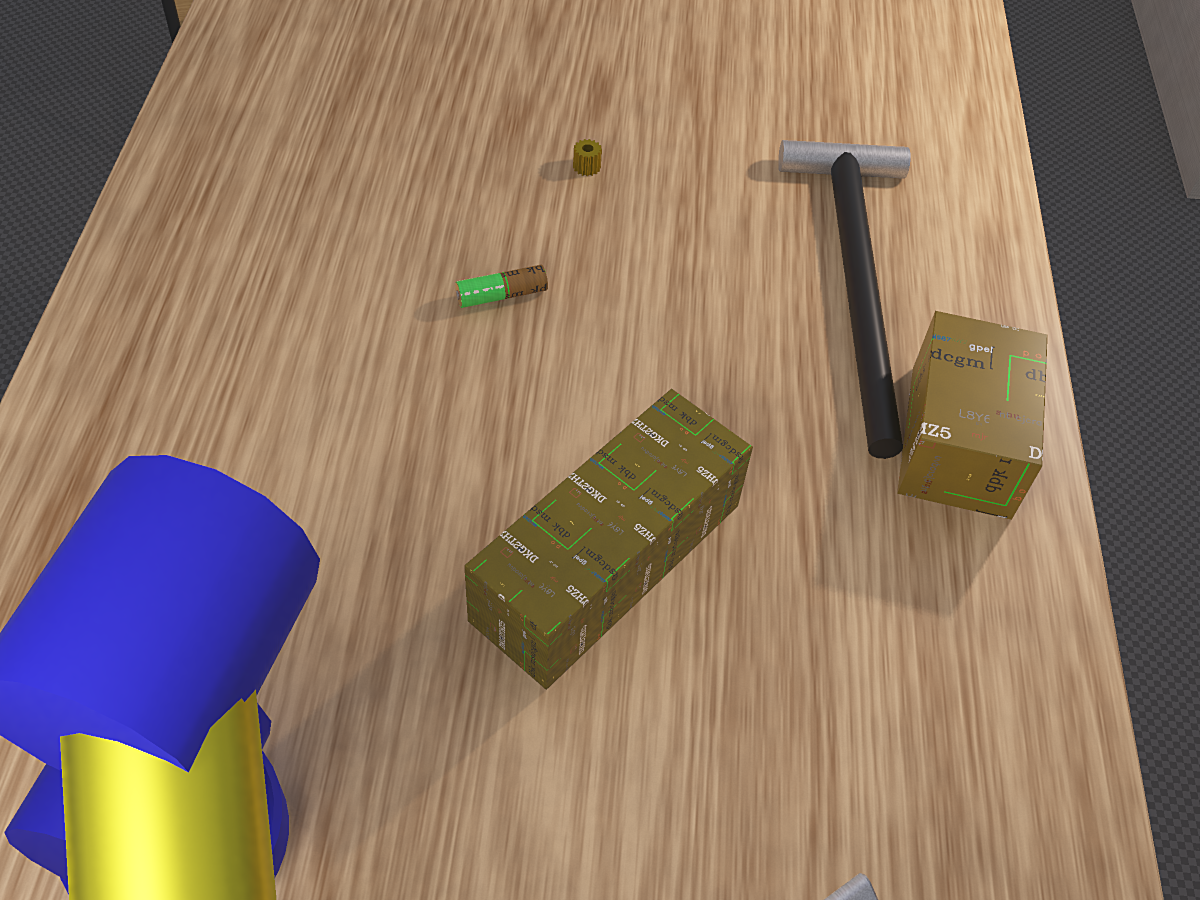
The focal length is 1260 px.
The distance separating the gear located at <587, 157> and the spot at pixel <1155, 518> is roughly 139.9 cm.
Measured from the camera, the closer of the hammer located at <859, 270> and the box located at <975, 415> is the box.
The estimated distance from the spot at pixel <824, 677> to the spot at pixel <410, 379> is 37.2 cm.
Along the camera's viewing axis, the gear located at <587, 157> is 106.9 cm out.
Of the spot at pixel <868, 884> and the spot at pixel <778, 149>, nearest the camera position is the spot at pixel <868, 884>.
